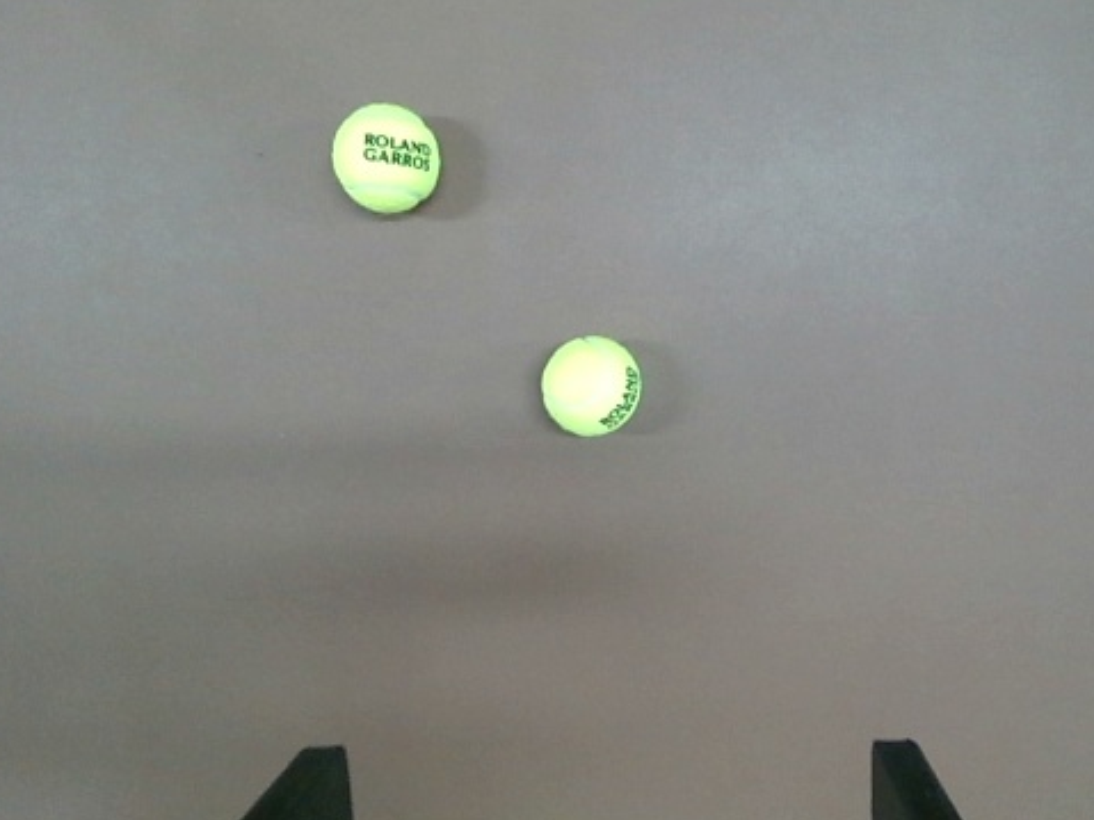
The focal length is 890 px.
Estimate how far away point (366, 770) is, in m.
0.69
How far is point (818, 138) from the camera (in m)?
0.61
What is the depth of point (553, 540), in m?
0.66
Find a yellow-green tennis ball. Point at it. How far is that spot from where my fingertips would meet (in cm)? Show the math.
Where the fingertips would meet: at (611, 757), depth ≈ 16.4 cm
Yellow-green tennis ball: at (387, 158), depth ≈ 55.5 cm
Forward = object depth - fingertip depth = 55.5 - 16.4 = 39.1 cm
Right of the fingertips ≈ -16.7 cm
Down from the fingertips ≈ -23.4 cm
Total distance = sqrt(forward^2 + right^2 + down^2) = sqrt(39.1^2 + (-16.7)^2 + (-23.4)^2) = 48.5 cm
